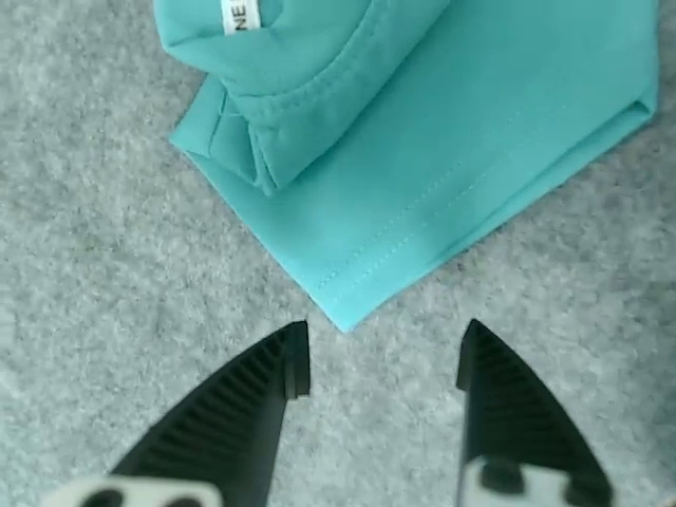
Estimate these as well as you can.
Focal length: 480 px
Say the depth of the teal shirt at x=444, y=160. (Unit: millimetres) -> The teal shirt at x=444, y=160 sits 140 millimetres from the camera.
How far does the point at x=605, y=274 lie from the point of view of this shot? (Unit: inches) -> The estimated depth of the point at x=605, y=274 from the camera is 5.6 inches.
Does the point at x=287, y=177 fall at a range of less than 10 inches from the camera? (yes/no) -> Yes
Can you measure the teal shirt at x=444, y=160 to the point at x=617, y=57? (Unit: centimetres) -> distance from the teal shirt at x=444, y=160 to the point at x=617, y=57 is roughly 5.0 centimetres
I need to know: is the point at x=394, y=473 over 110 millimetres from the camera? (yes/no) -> Yes
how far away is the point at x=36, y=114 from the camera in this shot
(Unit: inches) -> The point at x=36, y=114 is at a depth of 6.2 inches.
